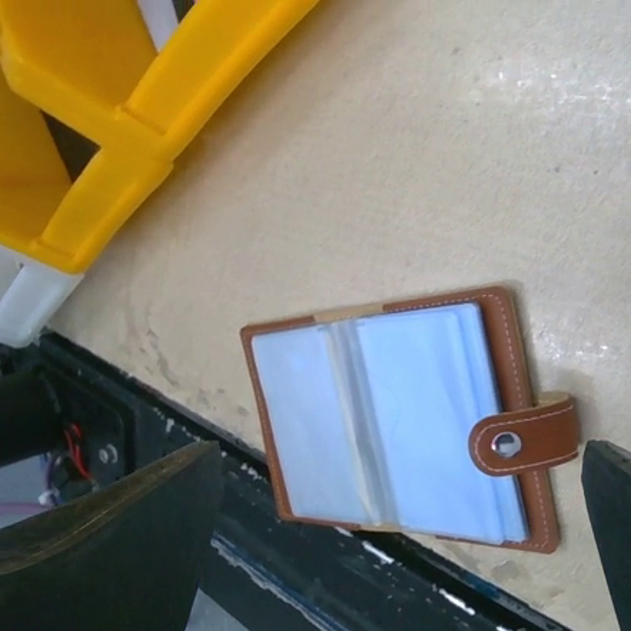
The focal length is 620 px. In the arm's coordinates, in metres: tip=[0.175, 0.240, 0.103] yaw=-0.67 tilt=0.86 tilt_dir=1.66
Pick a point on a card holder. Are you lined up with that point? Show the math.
Card holder: at (522, 437)
Going straight down, the gripper lands at: (564, 378)
Error right in the image: about -0.002 m
Error up in the image: about -0.015 m
Image right, in the arm's axes = (cos(yaw), sin(yaw)) = (cos(-0.67), sin(-0.67)) = (0.784, -0.621)
Image up, in the arm's axes = (-sin(yaw), cos(yaw)) = (0.621, 0.784)
Move = error right * image right + error up * image up = -0.002 * (0.784, -0.621) + (-0.015) * (0.621, 0.784) = (-0.011, -0.011) m
New position = tip + move = (0.175, 0.240) + (-0.011, -0.011) = (0.164, 0.229) m
Length of the move = sqrt((-0.011)^2 + (-0.011)^2) = 0.016 m
Lined up (within 0.02 m)? 0.016 < 0.02, so yes
